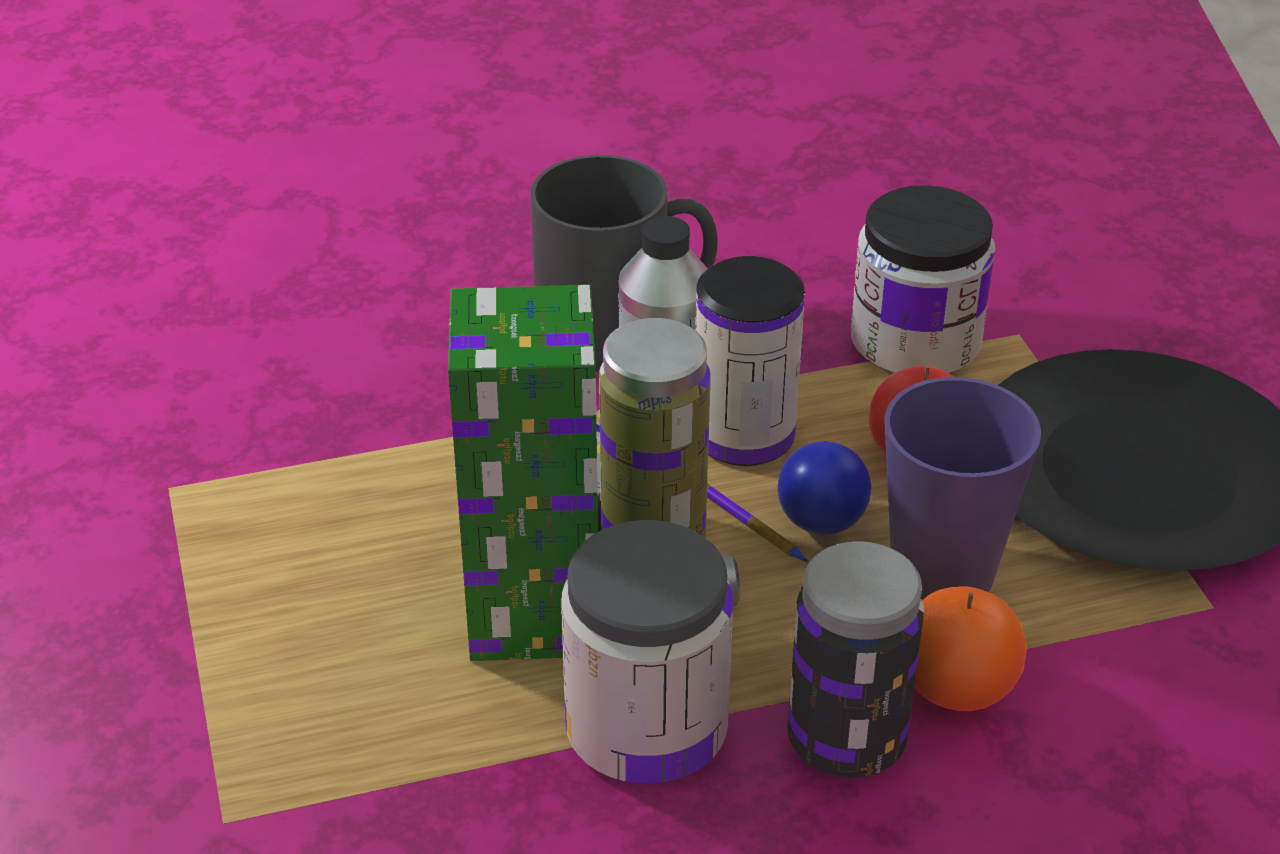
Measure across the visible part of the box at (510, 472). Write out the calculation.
True span ≈ 7.3 cm
Endpoints: (456, 474), (596, 470)
Apparent span = √((596 − 456)² + (474 − 470)²) = 140 px
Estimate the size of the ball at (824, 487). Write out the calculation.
True span ≈ 5.6 cm
Endpoints: (791, 521), (857, 455)
Apparent span = √((857 − 791)² + (521 − 455)²) = 93 px
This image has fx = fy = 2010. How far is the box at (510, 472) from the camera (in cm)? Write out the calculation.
Depth = focal length × true span ÷ apparent span = 2010 × 7.3 ÷ 140 = 104.8 cm
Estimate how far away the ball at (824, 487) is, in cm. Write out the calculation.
Depth = focal length × true span ÷ apparent span = 2010 × 5.6 ÷ 93 = 121.0 cm
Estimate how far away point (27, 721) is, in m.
1.114
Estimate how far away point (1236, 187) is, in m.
1.528
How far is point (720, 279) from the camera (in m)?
1.226
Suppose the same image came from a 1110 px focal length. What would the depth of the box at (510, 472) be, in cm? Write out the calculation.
Depth = focal length × true span ÷ apparent span = 1110 × 7.3 ÷ 140 = 57.9 cm
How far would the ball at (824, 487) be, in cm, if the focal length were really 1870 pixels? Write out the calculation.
Depth = focal length × true span ÷ apparent span = 1870 × 5.6 ÷ 93 = 112.6 cm
